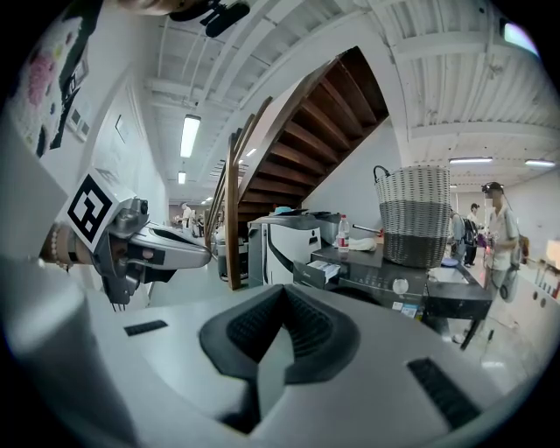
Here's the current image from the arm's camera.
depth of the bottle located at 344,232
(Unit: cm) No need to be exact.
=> 73
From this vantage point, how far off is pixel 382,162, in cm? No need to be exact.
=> 151
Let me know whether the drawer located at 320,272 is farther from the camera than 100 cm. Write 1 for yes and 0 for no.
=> 0
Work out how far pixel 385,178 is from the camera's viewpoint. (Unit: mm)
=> 500
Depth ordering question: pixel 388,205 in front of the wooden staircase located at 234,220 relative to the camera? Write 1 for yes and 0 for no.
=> 1
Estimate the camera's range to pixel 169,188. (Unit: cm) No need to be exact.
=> 381
